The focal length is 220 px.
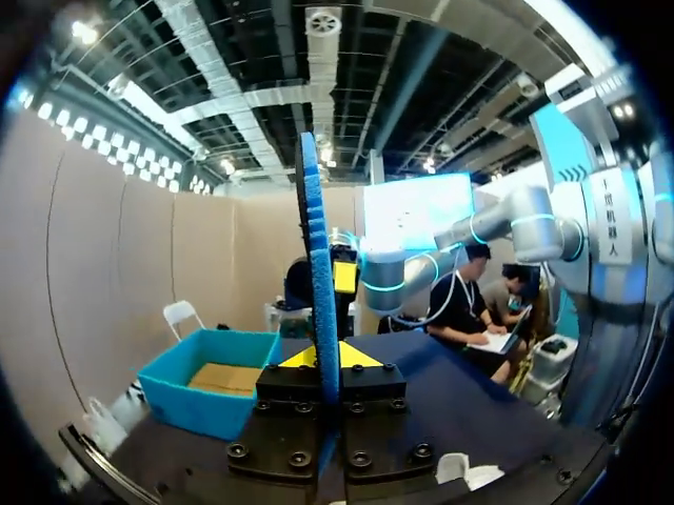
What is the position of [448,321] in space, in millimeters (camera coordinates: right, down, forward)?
(721, 407, 1249)

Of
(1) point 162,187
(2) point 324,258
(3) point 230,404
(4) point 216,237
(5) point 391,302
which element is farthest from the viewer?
(4) point 216,237

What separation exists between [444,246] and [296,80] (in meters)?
4.654

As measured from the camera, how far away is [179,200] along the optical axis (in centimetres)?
197.3

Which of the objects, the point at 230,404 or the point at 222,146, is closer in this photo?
the point at 230,404

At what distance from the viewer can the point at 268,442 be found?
0.048m

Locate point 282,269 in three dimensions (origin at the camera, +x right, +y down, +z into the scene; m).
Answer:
(-0.597, 0.141, 2.509)

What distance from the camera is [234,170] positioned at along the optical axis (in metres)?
6.393

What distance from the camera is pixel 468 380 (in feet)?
1.698

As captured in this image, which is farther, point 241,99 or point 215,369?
point 241,99

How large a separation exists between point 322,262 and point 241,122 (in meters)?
5.742

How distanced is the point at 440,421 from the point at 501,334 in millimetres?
1153

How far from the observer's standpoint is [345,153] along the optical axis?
6529mm

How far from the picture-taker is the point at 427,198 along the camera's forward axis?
177.5 cm

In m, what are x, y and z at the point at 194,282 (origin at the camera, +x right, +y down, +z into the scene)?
(-1.595, 0.282, 2.161)

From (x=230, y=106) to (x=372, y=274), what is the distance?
202.95 inches

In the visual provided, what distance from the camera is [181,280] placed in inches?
79.65

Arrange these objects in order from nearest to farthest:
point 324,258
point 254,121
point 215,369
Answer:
1. point 324,258
2. point 215,369
3. point 254,121

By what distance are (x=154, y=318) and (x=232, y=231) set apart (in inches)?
56.46

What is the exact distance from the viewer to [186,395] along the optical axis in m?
0.306

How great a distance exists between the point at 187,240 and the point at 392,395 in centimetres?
262.8

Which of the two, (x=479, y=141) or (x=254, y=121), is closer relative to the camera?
(x=254, y=121)

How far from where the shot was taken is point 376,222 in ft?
6.830
